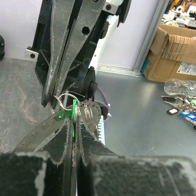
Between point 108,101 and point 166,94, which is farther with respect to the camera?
point 166,94

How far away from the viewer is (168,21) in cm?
118.9

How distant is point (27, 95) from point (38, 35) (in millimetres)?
397

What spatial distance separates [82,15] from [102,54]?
0.618 meters

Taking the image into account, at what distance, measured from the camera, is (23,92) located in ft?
1.858

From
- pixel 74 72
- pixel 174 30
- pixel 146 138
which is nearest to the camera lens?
pixel 74 72

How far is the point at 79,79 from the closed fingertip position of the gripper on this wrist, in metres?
0.083

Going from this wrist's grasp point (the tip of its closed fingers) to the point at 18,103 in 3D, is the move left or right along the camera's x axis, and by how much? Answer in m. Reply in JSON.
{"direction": "left", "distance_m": 0.226}

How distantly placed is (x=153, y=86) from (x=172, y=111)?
14.9 cm

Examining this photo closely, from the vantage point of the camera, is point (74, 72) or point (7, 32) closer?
point (74, 72)

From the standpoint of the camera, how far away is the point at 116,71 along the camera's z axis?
788 millimetres

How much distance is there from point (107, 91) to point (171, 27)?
1.305 ft

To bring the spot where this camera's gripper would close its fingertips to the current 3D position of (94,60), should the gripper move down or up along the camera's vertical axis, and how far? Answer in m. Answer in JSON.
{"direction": "up", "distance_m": 0.117}

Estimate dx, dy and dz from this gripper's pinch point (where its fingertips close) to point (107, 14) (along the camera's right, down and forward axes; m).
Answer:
(0.030, -0.112, 0.052)

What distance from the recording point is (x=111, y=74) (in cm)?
76.8

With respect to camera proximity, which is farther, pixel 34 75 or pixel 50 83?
pixel 34 75

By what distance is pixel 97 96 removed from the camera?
0.627m

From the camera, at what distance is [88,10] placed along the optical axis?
0.169 m

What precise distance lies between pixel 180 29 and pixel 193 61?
0.600 feet

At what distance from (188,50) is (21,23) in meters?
0.637

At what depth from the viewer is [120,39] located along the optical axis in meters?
0.737

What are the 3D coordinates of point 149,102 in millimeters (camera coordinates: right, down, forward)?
(182, 15, 663)

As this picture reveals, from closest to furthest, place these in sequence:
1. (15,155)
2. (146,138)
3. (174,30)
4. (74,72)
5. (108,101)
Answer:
(15,155), (74,72), (146,138), (108,101), (174,30)

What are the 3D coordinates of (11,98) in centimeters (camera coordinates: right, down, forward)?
(-27.6, 0.2, 53.2)

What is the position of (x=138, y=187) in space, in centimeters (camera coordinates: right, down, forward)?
(0.7, 1.5, 3.1)

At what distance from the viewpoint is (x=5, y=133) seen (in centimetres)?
43.0

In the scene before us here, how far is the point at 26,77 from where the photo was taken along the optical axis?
0.629 metres
